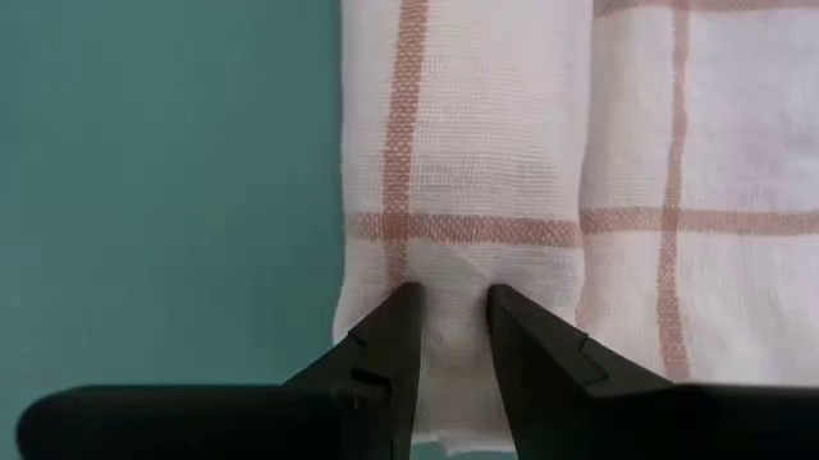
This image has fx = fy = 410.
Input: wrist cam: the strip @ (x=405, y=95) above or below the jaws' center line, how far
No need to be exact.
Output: 5cm up.
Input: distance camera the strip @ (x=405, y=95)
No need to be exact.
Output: 11cm.
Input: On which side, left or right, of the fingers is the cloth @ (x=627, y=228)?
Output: Right.
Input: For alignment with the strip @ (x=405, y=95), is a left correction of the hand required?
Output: Yes.
